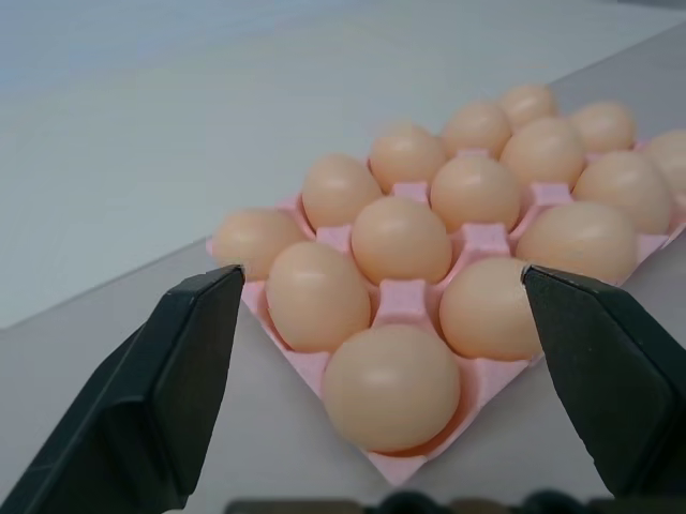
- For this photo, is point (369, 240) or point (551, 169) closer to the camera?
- Point (369, 240).
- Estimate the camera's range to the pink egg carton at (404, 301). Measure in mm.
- 155 mm.
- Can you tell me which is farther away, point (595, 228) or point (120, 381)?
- Point (595, 228).
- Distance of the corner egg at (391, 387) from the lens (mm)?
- 122 mm.
